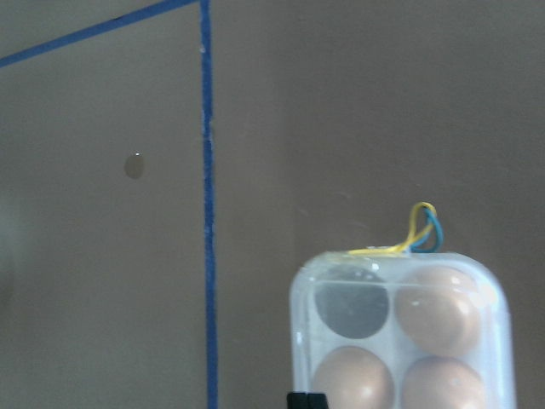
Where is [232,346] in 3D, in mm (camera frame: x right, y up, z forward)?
(-31, -107, 295)

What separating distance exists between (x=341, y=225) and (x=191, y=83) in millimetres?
167

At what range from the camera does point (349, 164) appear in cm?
25.9

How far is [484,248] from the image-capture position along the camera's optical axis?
223mm

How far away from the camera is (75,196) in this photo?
1.234 ft

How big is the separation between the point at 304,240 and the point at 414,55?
137mm

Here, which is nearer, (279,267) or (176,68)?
(279,267)

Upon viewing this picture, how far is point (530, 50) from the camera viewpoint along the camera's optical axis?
0.706 ft

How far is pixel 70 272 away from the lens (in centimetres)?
37.7

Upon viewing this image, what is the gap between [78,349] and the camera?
1.214ft

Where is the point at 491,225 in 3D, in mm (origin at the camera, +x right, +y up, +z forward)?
(123, -12, 222)

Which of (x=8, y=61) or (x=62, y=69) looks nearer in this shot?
(x=62, y=69)

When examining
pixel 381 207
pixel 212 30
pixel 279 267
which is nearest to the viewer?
pixel 381 207

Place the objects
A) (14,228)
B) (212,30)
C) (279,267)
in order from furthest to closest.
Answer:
(14,228) > (212,30) > (279,267)

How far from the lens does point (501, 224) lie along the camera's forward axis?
0.721ft

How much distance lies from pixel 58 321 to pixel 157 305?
0.425ft

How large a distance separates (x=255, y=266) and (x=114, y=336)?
159 mm

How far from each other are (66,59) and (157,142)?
148mm

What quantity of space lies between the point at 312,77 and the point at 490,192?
0.441 feet

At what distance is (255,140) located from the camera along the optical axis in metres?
0.290

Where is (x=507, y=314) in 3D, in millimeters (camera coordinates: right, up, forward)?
(130, -62, 217)

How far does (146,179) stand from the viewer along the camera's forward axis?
33.6 centimetres
